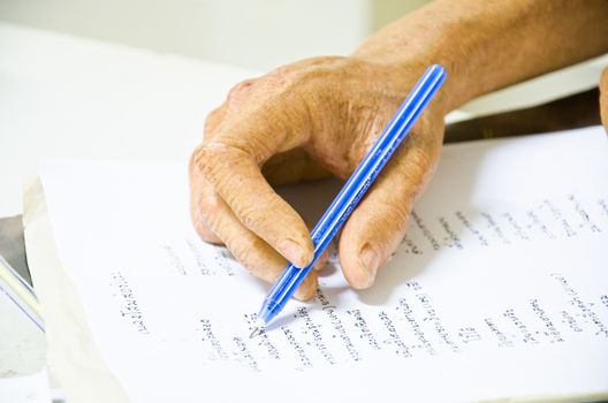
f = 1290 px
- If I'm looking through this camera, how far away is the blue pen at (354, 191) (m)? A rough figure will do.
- Approximately 0.52 m
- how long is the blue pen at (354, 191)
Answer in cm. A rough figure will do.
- Approximately 14 cm
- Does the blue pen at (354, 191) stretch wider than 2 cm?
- Nope
